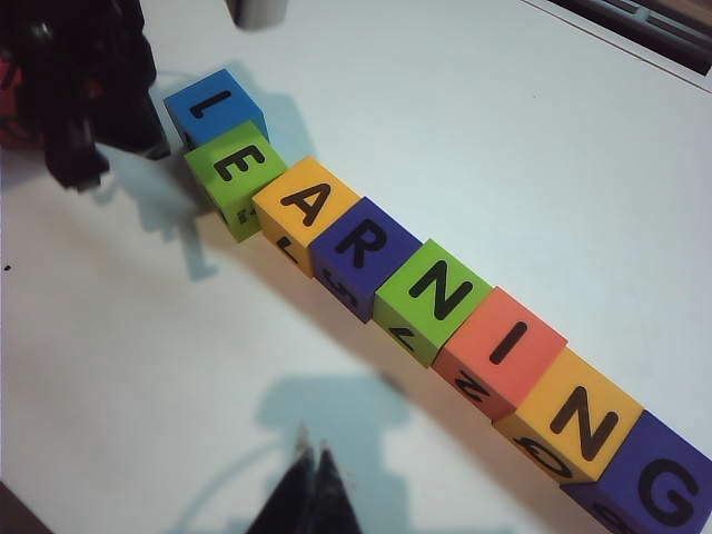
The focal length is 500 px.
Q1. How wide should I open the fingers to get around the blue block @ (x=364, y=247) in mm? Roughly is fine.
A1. 50

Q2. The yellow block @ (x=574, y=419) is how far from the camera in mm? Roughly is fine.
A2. 270

